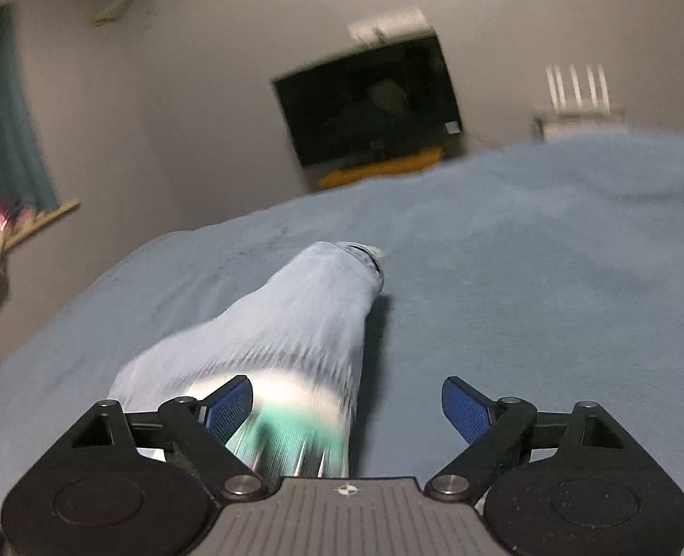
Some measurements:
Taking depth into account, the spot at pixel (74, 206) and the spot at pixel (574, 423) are 2.30 m apart.
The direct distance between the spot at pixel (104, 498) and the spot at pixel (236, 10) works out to 2.16 m.
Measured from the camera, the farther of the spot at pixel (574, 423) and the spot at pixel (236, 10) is the spot at pixel (236, 10).
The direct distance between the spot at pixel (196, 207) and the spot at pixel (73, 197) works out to 0.82 m.
